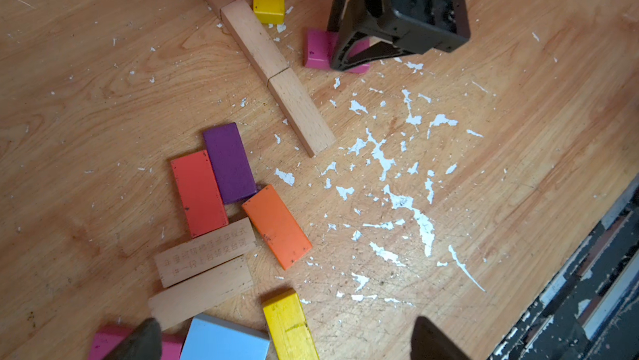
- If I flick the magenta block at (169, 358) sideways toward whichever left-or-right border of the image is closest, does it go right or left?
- Left
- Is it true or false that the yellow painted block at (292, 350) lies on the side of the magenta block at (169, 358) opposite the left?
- True
